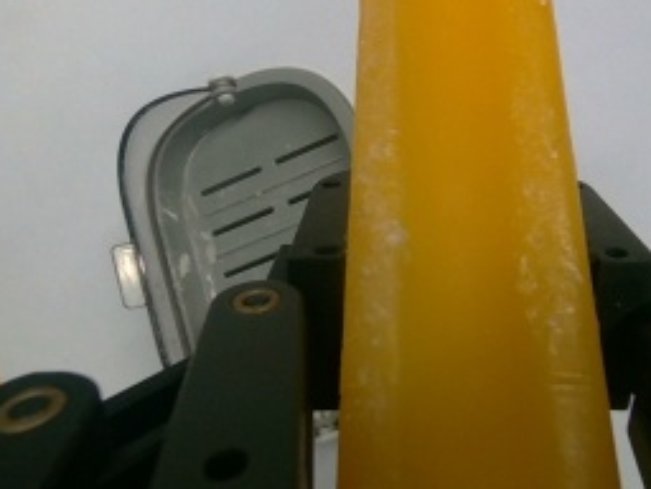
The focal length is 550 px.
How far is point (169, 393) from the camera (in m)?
0.07
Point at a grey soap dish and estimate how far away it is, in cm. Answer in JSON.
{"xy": [235, 143], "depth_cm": 20.7}
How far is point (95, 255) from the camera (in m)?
0.23
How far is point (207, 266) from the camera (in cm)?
20.2
